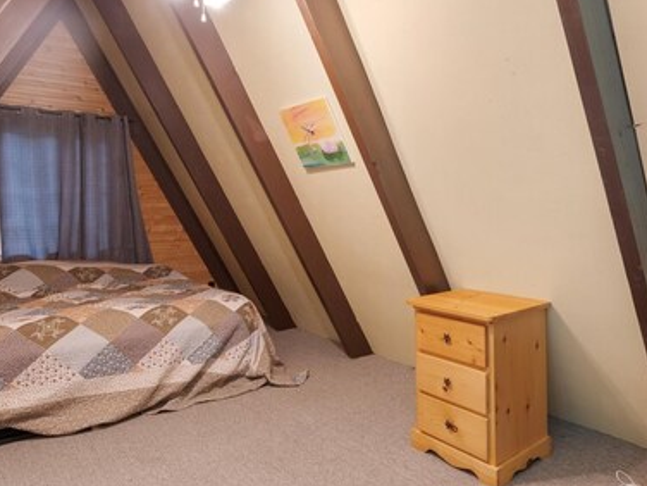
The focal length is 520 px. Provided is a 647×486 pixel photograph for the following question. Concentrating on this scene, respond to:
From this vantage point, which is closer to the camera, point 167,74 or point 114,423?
point 114,423

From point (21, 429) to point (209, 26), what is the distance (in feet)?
7.30

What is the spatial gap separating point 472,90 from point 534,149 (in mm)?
321

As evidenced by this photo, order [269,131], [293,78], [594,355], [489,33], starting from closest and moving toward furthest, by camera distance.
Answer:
[489,33], [594,355], [293,78], [269,131]

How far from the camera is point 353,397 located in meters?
2.97

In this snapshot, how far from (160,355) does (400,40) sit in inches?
83.2

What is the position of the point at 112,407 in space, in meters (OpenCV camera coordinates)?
(-1.04, 0.82, 2.92)

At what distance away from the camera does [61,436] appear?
9.27ft

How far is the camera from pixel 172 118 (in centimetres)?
392

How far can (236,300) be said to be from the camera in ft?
11.0

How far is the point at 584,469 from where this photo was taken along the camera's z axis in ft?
6.61

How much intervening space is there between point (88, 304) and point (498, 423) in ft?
7.93

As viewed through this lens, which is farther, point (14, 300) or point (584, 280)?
point (14, 300)

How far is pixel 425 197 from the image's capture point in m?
2.39

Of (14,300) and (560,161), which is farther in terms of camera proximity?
(14,300)

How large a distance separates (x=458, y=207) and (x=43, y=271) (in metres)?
3.54

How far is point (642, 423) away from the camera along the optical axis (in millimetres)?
2053

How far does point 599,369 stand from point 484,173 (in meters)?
0.97

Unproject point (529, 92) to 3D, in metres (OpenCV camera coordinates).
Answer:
(0.71, -0.52, 1.66)

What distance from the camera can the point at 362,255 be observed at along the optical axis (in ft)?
10.2

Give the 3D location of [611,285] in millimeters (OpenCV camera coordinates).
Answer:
(1076, 160, 1815)

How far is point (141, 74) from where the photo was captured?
377 cm

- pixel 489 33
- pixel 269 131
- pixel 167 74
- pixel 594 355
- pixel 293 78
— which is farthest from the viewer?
pixel 167 74
